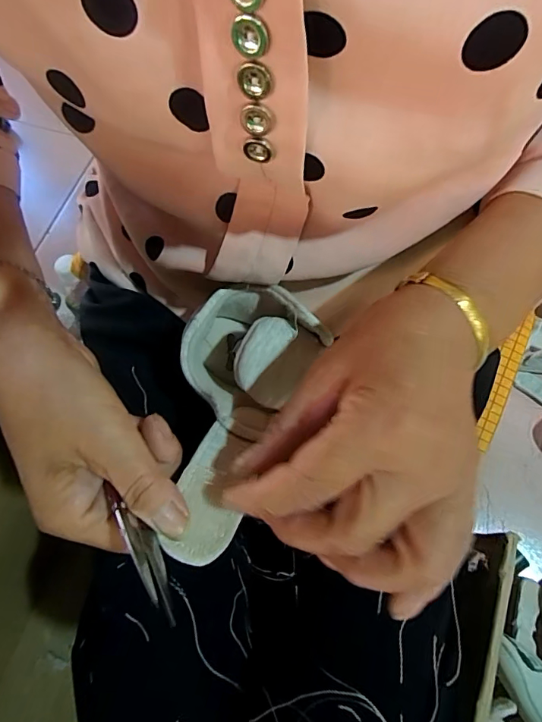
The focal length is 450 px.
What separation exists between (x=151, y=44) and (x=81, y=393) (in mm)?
136

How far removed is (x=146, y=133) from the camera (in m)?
0.202

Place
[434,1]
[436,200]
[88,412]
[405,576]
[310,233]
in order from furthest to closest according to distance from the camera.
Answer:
1. [310,233]
2. [436,200]
3. [88,412]
4. [405,576]
5. [434,1]

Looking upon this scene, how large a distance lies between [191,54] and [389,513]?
180 millimetres

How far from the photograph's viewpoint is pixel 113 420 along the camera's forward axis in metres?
0.193

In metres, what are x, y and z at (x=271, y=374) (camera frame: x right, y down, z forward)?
(0.000, 0.007, 0.249)

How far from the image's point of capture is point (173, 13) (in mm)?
150

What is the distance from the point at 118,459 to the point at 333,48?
171mm

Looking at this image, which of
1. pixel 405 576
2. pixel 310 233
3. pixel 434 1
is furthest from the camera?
pixel 310 233

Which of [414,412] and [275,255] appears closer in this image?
[414,412]

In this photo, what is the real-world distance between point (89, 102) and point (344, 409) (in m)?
0.178

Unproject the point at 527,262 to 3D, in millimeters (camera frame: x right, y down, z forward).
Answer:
(118, -45, 205)

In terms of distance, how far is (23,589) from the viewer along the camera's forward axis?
1.917 ft

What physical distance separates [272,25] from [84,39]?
7.1 centimetres

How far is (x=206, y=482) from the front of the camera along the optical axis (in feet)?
0.698

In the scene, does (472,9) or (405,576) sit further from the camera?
(405,576)

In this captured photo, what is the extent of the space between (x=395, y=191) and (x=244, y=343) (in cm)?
11.0

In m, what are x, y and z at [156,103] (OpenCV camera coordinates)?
(-0.045, -0.102, 0.178)

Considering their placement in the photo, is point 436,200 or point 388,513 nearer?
point 388,513

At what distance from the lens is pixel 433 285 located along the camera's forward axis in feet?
0.662

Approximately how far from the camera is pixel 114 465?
0.187m

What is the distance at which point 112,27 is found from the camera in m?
0.154

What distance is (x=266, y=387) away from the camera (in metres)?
0.248
